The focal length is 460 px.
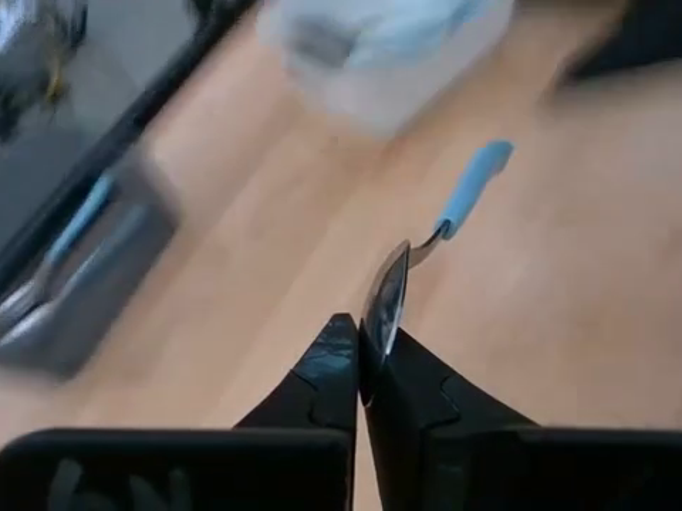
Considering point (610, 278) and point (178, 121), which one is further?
point (178, 121)

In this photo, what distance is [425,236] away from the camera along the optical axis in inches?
13.28

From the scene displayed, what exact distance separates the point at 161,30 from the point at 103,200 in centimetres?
223.4

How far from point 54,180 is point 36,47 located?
2.615 meters

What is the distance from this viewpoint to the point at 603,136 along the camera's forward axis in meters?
0.351

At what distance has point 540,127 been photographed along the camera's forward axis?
368 millimetres

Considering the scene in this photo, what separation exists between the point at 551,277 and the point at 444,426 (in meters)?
0.271

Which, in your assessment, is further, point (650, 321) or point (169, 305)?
point (169, 305)

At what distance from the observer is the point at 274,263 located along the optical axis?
0.351 meters

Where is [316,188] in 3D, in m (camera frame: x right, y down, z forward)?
(-0.021, -0.056, 0.383)

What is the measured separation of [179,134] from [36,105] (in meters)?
2.175

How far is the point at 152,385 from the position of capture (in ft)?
1.041

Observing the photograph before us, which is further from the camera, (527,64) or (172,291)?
(527,64)

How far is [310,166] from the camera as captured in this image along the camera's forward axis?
0.398 meters

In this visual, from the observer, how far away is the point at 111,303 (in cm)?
34.6

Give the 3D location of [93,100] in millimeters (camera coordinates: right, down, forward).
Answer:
(-1160, -729, 2068)

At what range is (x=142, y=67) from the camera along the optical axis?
6.949 feet

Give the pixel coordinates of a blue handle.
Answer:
(473,185)
